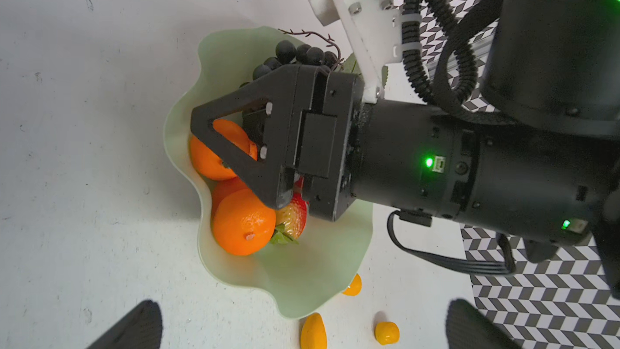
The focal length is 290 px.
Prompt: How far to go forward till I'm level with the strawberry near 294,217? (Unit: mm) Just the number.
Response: 141

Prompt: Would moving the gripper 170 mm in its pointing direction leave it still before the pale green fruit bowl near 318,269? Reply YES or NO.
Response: NO

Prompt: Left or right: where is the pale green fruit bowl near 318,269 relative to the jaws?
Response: right

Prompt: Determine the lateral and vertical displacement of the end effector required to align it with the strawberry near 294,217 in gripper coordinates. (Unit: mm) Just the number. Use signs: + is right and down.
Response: [6, 88]

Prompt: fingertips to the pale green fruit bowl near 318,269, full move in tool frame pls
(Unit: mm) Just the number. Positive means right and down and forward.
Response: [27, 127, 122]

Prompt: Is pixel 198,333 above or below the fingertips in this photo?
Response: below

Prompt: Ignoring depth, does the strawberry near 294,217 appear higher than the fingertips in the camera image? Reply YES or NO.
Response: YES

